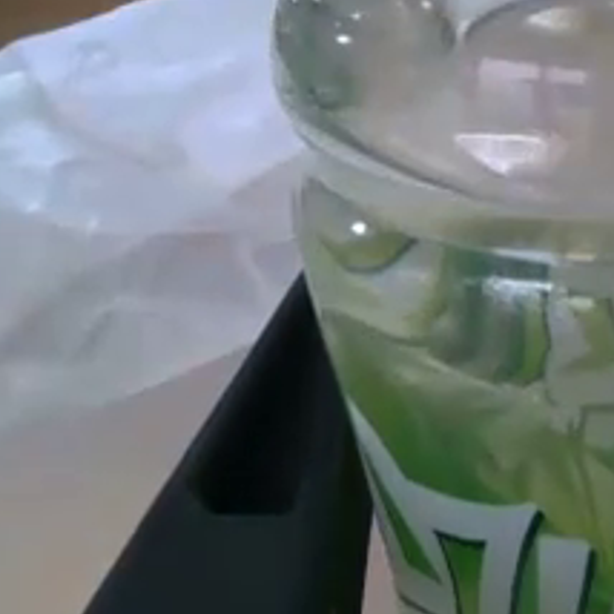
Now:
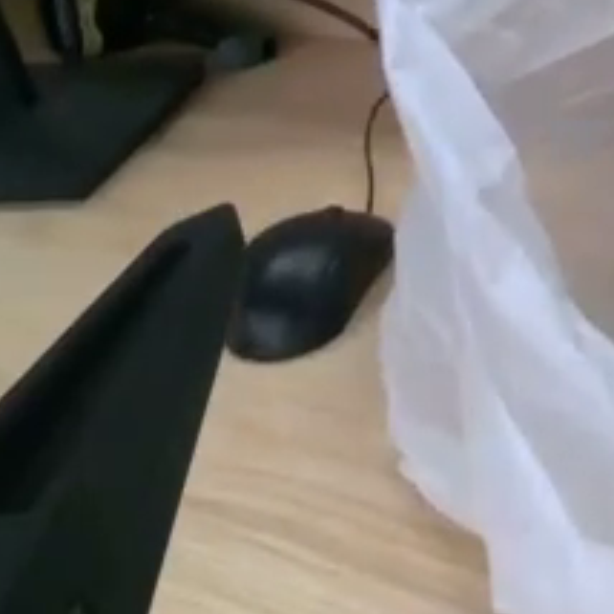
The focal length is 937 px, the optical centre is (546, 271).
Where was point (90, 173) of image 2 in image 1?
out of view
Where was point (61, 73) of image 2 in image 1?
out of view
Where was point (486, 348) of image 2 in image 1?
out of view
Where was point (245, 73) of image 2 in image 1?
out of view
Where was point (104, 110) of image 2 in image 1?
out of view
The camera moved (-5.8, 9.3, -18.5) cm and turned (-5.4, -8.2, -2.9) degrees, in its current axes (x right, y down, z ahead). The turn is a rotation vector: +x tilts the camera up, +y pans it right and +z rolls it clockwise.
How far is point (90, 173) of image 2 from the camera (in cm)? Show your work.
Match in image 1: out of view, so can't triangulate
Depth ≈ 51.5 cm
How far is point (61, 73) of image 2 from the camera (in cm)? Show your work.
Match in image 1: out of view, so can't triangulate
Depth ≈ 63.3 cm
